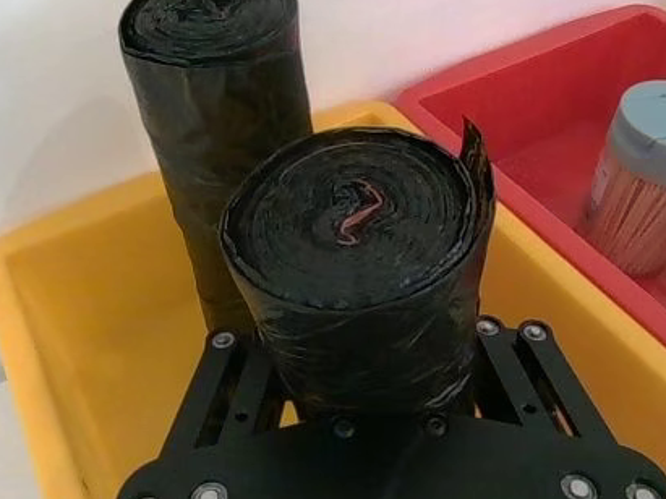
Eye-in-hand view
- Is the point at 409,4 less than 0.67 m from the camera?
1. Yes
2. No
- 1
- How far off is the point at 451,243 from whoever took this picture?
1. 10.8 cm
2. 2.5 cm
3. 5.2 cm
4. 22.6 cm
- 1
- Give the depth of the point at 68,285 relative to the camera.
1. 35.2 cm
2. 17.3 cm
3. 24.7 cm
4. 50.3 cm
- 3
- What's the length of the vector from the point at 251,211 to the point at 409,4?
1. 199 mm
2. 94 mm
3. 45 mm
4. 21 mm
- 1
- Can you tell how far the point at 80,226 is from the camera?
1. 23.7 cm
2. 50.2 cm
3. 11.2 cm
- 1
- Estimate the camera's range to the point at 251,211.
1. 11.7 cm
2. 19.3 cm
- 1
